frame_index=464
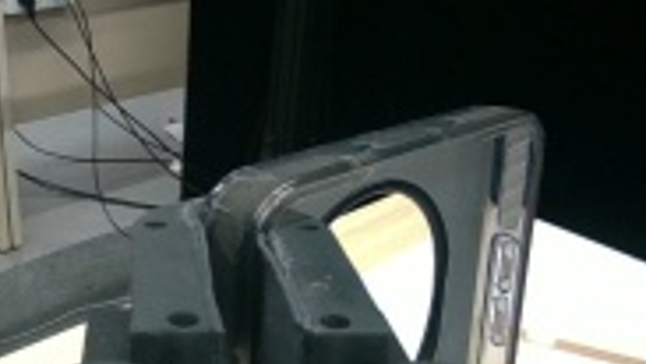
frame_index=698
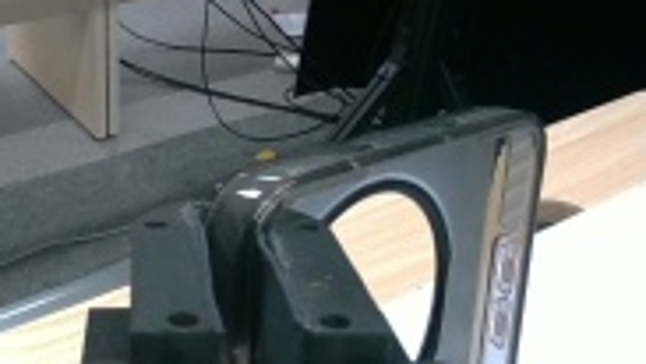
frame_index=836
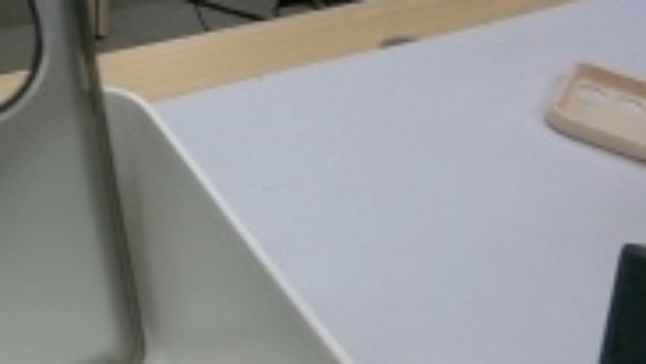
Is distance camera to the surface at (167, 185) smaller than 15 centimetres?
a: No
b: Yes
a
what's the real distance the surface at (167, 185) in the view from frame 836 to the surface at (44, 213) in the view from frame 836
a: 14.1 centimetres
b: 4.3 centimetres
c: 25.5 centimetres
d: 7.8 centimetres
b
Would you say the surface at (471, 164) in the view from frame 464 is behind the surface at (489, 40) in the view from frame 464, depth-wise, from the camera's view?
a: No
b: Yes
a
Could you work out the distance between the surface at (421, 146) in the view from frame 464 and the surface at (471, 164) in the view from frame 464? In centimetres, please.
1.4 centimetres
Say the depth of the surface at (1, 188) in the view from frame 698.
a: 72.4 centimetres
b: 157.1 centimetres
b
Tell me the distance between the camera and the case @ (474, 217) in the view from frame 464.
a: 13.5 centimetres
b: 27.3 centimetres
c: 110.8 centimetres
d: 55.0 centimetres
a
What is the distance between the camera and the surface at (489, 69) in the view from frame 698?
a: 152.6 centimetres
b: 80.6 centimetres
a
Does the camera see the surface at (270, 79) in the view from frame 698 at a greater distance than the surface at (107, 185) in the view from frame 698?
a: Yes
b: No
a
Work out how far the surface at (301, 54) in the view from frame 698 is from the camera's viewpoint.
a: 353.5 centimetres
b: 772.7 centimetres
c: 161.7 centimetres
c
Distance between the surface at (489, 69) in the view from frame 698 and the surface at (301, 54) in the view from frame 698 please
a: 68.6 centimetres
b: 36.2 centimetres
b
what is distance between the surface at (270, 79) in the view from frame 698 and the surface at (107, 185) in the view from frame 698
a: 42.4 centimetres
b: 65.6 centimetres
b
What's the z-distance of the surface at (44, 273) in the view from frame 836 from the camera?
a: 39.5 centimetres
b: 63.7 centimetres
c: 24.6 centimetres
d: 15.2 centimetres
c
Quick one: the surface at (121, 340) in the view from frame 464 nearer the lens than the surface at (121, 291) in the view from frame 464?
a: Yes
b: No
a
